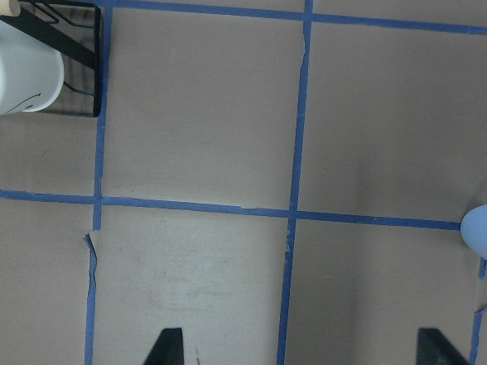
- Is the light blue plastic cup located at the right of the gripper, in this picture?
- yes
- How far in the gripper's pointing direction does the light blue plastic cup lie beyond the fingertips in m? Round it.
- 0.25 m
